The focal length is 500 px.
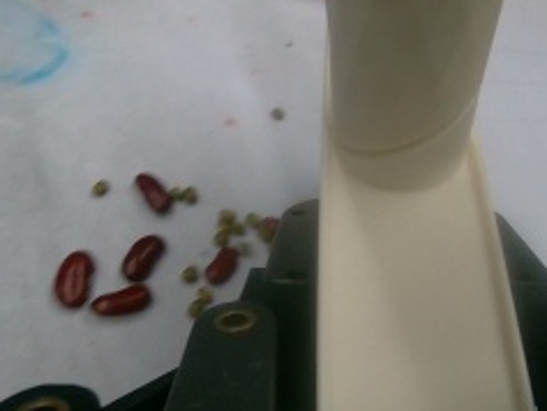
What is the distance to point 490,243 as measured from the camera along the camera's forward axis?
81 millimetres

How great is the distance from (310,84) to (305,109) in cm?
1.7

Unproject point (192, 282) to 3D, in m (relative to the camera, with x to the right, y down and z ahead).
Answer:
(-0.023, 0.023, 0.154)

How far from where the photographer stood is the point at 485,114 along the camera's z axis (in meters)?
0.25

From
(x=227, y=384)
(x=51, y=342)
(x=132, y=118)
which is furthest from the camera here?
(x=132, y=118)

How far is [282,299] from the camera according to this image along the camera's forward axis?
0.08 metres

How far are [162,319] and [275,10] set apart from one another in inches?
6.65

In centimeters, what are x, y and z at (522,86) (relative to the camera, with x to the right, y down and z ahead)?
(14.5, -7.0, 27.7)

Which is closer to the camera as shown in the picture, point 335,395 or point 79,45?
point 335,395

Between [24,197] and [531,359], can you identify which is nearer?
[531,359]

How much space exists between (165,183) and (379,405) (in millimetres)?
124

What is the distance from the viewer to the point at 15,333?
0.14 m

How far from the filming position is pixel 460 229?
0.275ft

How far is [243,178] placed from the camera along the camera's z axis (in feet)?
0.60

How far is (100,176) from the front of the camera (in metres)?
0.17

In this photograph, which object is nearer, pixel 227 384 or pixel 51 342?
pixel 227 384

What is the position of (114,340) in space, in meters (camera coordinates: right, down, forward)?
(-0.042, 0.036, 0.139)

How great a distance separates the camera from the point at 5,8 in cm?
20.4

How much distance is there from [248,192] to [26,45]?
3.77 inches

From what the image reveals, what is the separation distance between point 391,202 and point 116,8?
0.577ft

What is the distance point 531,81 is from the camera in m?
0.28

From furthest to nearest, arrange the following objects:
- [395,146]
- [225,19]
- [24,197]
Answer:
1. [225,19]
2. [24,197]
3. [395,146]

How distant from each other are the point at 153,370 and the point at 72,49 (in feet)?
0.41
